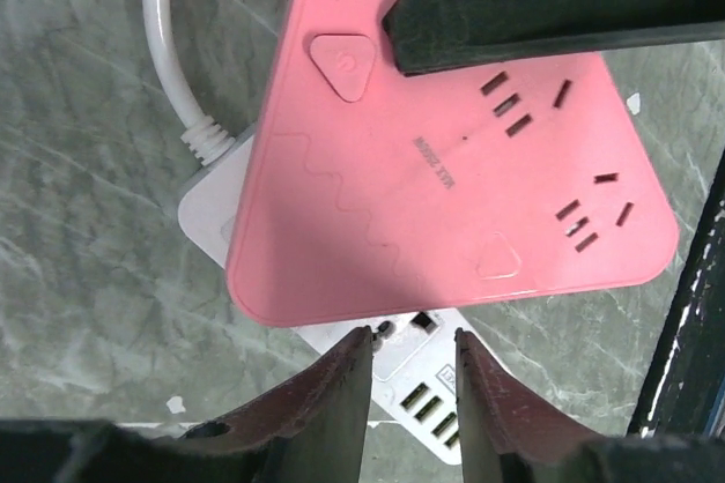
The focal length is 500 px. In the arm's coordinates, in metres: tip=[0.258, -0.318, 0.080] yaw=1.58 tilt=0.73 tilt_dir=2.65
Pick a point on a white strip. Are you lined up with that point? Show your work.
White strip: pixel (436, 400)
Going straight down, the gripper lands at: (355, 282)
Gap right in the image ≈ 0.019 m
Gap up in the image ≈ -0.037 m
Image right, in the arm's axes = (cos(yaw), sin(yaw)) = (cos(1.58), sin(1.58)) = (-0.009, 1.000)
Image up, in the arm's axes = (-sin(yaw), cos(yaw)) = (-1.000, -0.009)
Move = gap right · image right + gap up · image up = 0.019 · (-0.009, 1.000) + (-0.037) · (-1.000, -0.009) = (0.037, 0.019) m
New position = tip + move = (0.258, -0.318) + (0.037, 0.019) = (0.295, -0.299) m
Distance to move = √(0.037² + 0.019²) = 0.042 m
Lined up (within 0.02 m)? 0.042 ≥ 0.02, so no
